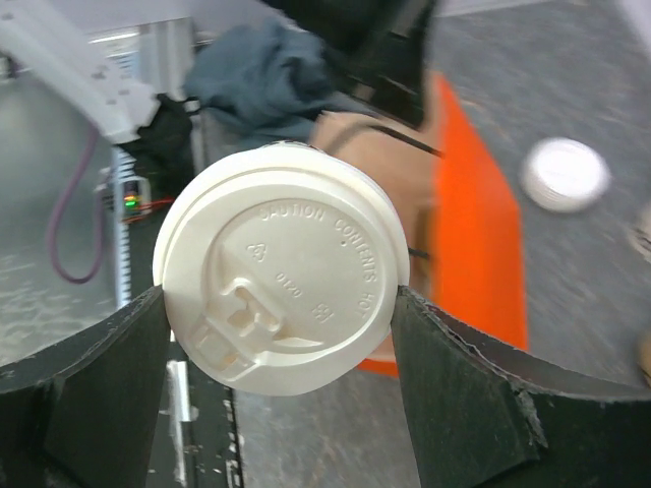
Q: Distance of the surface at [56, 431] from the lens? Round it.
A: Looking through the camera, the surface at [56, 431] is about 6 cm away.
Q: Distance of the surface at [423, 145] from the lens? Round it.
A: Looking through the camera, the surface at [423, 145] is about 39 cm away.
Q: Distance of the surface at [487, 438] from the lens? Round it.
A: Looking through the camera, the surface at [487, 438] is about 7 cm away.
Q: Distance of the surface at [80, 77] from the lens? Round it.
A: Looking through the camera, the surface at [80, 77] is about 41 cm away.
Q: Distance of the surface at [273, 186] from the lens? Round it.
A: Looking through the camera, the surface at [273, 186] is about 12 cm away.
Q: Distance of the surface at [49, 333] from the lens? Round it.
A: Looking through the camera, the surface at [49, 333] is about 52 cm away.
